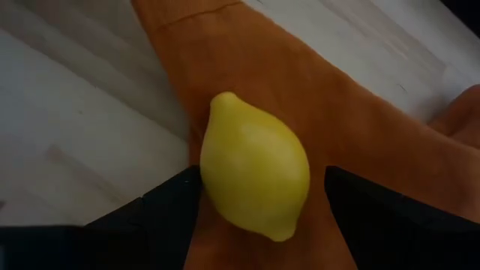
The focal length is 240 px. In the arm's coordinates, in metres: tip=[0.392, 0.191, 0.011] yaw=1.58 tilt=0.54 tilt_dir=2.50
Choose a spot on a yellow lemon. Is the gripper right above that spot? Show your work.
Yellow lemon: at (255, 165)
Spot straight below the gripper: (263, 179)
Error right in the picture ≈ -0.013 m
Error up in the picture ≈ 0.007 m
Picture right, in the arm's axes = (cos(yaw), sin(yaw)) = (cos(1.58), sin(1.58)) = (-0.009, 1.000)
Picture up, in the arm's axes = (-sin(yaw), cos(yaw)) = (-1.000, -0.009)
Move = error right * picture right + error up * picture up = -0.013 * (-0.009, 1.000) + 0.007 * (-1.000, -0.009) = (-0.007, -0.013) m
Target = tip + move = (0.392, 0.191) + (-0.007, -0.013) = (0.385, 0.178) m
Distance to move = sqrt((-0.007)^2 + (-0.013)^2) = 0.015 m
Lined up (within 0.02 m)? 0.015 < 0.02, so yes
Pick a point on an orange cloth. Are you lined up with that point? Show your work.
Orange cloth: at (360, 127)
Spot straight below the gripper: (263, 179)
Error right in the picture ≈ 0.041 m
Error up in the picture ≈ 0.024 m
Picture right, in the arm's axes = (cos(yaw), sin(yaw)) = (cos(1.58), sin(1.58)) = (-0.009, 1.000)
Picture up, in the arm's axes = (-sin(yaw), cos(yaw)) = (-1.000, -0.009)
Move = error right * picture right + error up * picture up = 0.041 * (-0.009, 1.000) + 0.024 * (-1.000, -0.009) = (-0.024, 0.041) m
Target = tip + move = (0.392, 0.191) + (-0.024, 0.041) = (0.368, 0.232) m
Distance to move = sqrt((-0.024)^2 + 0.041^2) = 0.048 m
Lined up (within 0.02 m)? 0.048 >= 0.02, so no
